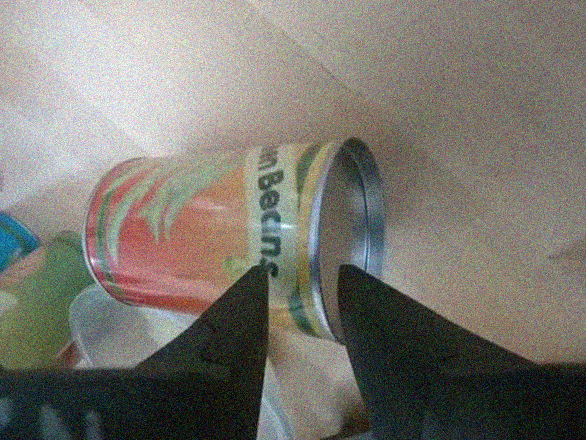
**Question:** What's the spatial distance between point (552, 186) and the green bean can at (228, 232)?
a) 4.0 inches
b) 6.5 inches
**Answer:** a) 4.0 inches

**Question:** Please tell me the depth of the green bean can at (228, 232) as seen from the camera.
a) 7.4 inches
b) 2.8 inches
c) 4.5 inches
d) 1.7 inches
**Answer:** c) 4.5 inches

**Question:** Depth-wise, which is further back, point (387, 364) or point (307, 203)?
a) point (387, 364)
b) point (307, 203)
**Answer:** b) point (307, 203)

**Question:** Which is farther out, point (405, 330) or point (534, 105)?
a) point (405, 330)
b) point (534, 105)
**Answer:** b) point (534, 105)

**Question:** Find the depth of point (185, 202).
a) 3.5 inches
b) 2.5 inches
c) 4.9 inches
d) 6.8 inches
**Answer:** c) 4.9 inches

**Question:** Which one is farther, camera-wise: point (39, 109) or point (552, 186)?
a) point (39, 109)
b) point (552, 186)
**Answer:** a) point (39, 109)

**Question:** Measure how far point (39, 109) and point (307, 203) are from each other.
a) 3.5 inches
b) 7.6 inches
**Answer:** b) 7.6 inches

